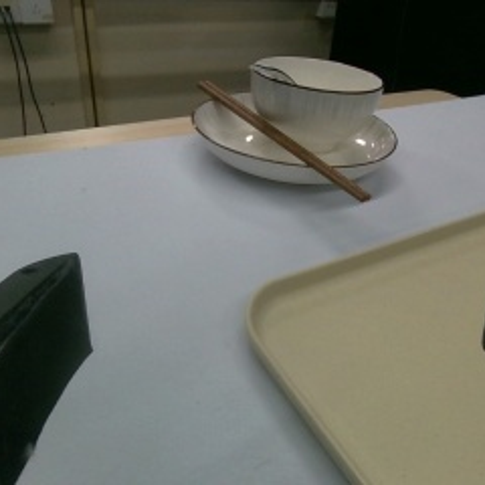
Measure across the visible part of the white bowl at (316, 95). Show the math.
Actual size ≈ 9.8 cm
Edge pixels: (252, 89), (368, 118)
Size in pixels = √((368 − 252)² + (118 − 89)²) = 120 px
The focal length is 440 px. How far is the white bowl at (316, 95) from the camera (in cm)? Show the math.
Distance = focal length × actual size / size in pixels = 440 × 9.8 / 120 = 35.9 cm
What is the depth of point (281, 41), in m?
1.68
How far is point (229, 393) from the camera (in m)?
0.19
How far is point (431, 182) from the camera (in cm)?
38.8
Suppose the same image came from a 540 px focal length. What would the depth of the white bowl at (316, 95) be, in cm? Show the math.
Distance = focal length × actual size / size in pixels = 540 × 9.8 / 120 = 44.1 cm
